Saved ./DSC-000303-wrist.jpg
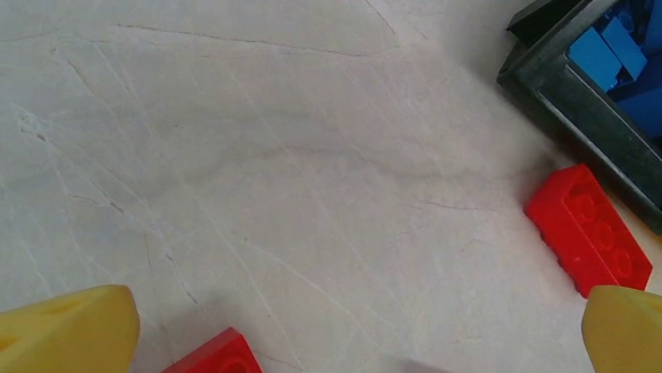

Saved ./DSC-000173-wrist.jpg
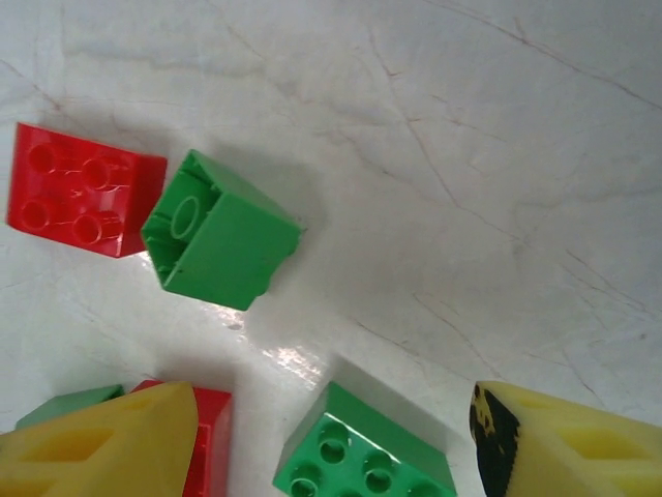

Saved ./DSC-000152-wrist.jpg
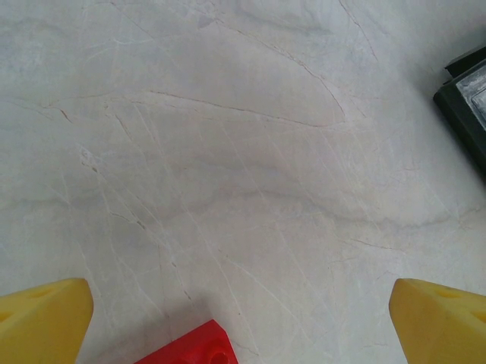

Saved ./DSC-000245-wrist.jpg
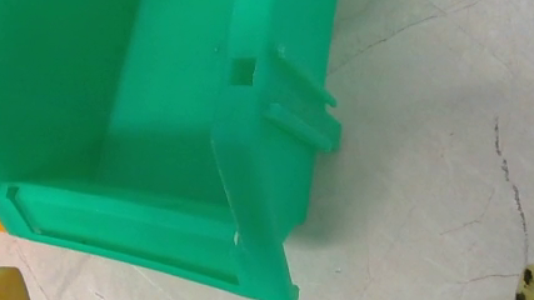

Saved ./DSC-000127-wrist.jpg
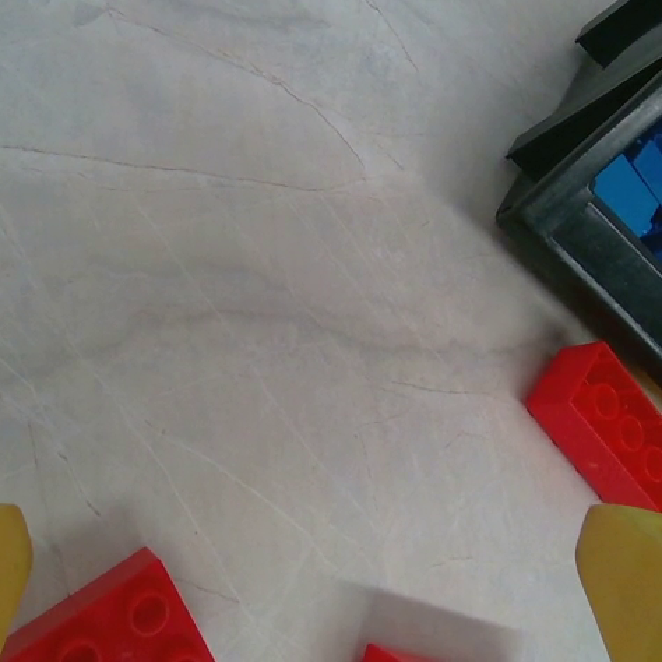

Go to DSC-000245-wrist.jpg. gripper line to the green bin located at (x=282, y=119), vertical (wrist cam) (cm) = 1.8 up
